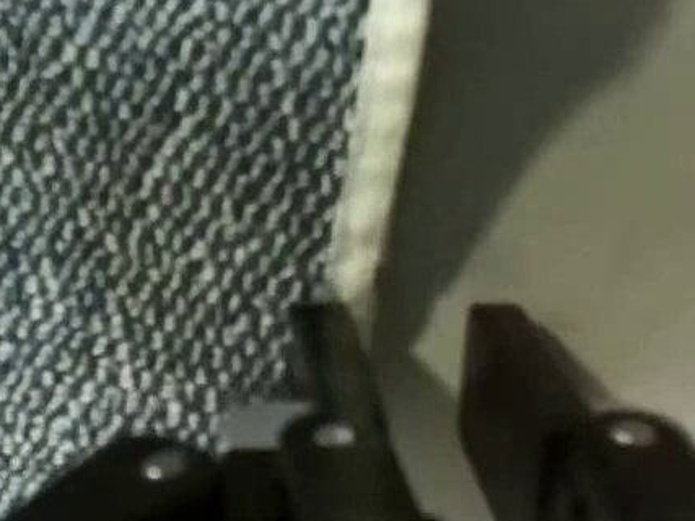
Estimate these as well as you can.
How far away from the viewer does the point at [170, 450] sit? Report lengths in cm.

Its depth is about 11.9 centimeters.

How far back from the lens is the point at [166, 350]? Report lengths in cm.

Close to 17.8 centimeters.

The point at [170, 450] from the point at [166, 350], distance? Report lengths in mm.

Best guess: 59 millimeters.

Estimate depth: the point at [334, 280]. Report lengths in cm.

Estimated at 17.1 centimeters.

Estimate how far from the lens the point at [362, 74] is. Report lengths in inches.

The point at [362, 74] sits about 6.4 inches away.

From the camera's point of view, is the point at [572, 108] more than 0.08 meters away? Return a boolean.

True

